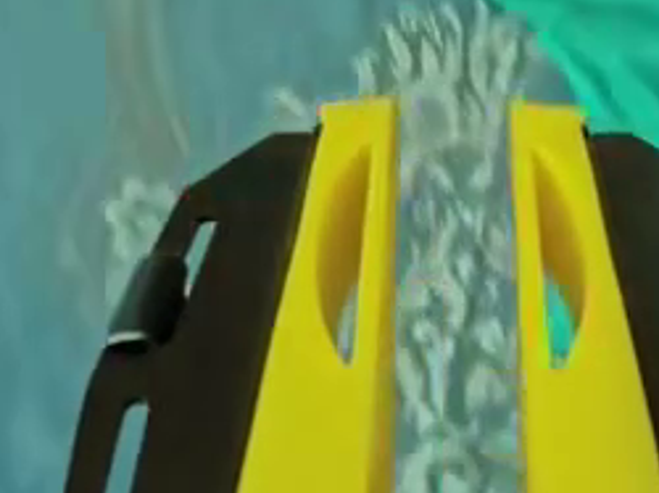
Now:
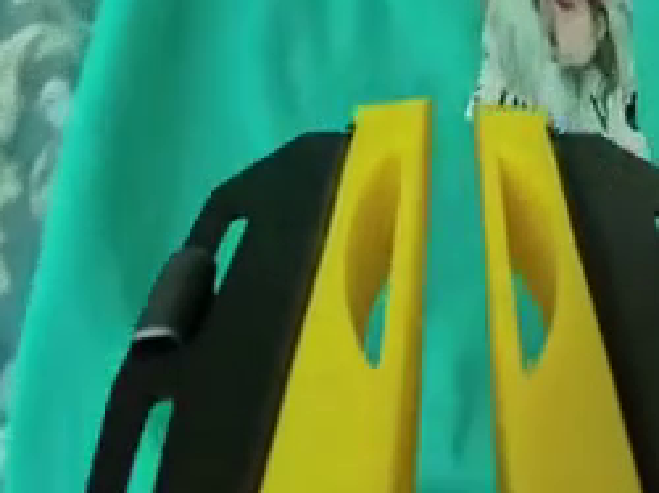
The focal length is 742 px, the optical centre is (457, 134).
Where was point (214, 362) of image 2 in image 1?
on the gripper
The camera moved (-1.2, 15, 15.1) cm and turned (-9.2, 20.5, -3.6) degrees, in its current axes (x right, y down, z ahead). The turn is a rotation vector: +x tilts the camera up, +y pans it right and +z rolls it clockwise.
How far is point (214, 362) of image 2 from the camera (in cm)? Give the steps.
Match in image 1: it moves with the camera, so can't triangulate
Depth by eye ~ 7.8 cm
